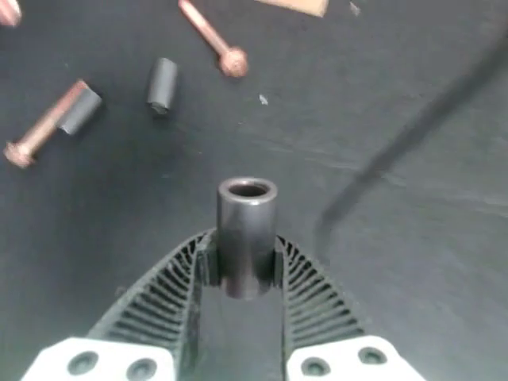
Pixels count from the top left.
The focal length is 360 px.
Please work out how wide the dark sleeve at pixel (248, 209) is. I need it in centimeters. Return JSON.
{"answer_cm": 1.9}
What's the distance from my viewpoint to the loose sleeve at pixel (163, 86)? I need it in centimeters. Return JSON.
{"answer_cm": 25.8}
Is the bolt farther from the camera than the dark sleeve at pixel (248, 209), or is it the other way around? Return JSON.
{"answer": "bolt"}
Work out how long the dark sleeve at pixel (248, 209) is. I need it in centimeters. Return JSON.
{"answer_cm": 4.1}
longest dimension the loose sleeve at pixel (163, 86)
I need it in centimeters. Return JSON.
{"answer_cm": 4.0}
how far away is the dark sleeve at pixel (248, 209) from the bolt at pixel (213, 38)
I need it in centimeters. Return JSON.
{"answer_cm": 20.3}
